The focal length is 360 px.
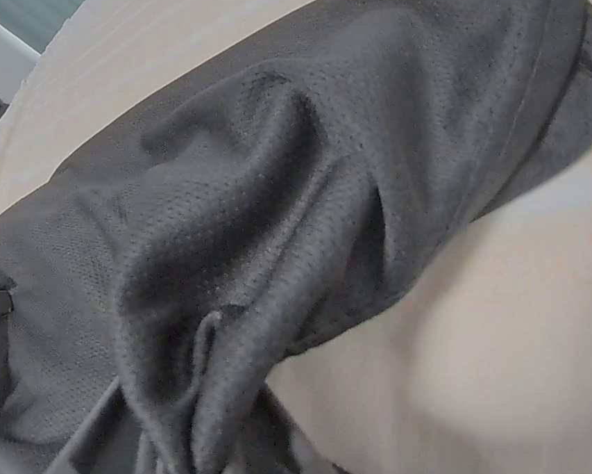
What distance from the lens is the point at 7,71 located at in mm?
1653

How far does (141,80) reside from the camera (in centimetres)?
24.5

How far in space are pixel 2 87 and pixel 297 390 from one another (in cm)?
260.2

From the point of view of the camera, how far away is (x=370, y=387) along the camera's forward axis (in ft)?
0.29

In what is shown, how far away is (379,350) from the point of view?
0.304 ft

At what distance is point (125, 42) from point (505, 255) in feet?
1.30

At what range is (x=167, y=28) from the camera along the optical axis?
0.27 m

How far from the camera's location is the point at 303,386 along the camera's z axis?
0.322 ft

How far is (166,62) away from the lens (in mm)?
233

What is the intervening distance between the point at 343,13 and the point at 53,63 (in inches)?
30.20

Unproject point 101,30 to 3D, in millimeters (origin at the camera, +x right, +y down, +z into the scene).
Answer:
(-287, -315, 435)

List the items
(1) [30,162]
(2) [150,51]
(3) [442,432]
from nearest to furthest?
(3) [442,432] → (2) [150,51] → (1) [30,162]

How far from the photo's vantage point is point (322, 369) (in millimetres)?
98

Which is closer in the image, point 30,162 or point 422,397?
point 422,397

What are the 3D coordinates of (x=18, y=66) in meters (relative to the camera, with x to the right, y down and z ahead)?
(-1.800, -1.094, 1.711)

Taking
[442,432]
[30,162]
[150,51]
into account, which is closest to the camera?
[442,432]

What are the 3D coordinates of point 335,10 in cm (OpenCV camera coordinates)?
(1.6, -7.0, 10.3)

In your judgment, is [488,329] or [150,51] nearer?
[488,329]

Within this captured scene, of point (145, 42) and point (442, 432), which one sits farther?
point (145, 42)

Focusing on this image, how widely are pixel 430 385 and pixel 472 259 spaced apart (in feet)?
0.10

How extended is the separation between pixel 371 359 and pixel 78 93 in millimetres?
415

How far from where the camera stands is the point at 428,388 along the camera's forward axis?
0.273ft

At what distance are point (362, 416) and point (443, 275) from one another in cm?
3.8
